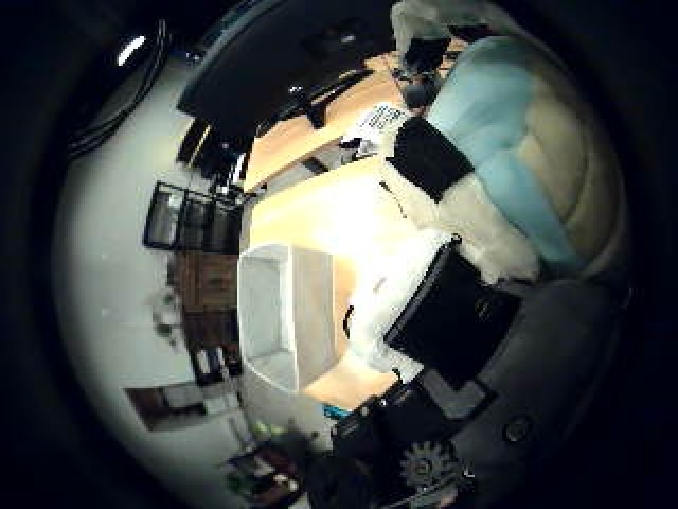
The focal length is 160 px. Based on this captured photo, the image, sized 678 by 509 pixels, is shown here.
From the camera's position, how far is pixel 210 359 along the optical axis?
1591mm

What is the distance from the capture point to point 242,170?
1765 mm

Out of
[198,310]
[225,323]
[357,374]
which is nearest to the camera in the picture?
[357,374]

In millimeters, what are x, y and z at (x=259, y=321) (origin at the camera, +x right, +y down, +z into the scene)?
(-240, 223, 446)

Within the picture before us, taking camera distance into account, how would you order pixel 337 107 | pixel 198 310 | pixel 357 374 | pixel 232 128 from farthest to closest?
pixel 198 310, pixel 232 128, pixel 337 107, pixel 357 374

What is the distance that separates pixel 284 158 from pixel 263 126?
0.372 meters

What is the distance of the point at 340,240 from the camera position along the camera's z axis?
0.442 meters

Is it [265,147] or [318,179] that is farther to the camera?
[265,147]

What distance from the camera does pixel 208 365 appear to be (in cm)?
152.6

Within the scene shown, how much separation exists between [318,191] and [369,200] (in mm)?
186

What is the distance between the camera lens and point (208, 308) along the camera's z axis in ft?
5.510

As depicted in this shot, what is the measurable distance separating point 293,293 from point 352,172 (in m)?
0.372

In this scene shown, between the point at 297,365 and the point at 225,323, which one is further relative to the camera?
the point at 225,323

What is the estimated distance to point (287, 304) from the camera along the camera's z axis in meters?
0.513

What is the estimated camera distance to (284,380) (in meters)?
0.308

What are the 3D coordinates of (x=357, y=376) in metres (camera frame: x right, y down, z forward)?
(0.057, 0.344, 0.361)

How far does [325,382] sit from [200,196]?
2.650 m

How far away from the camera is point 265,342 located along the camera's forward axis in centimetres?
44.8

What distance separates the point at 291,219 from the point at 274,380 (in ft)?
1.637

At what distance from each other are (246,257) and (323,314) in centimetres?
28.1

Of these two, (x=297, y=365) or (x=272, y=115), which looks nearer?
(x=297, y=365)

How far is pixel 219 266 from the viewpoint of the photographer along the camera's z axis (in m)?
1.936

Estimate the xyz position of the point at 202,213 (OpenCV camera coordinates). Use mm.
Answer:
(-2090, -582, 1991)
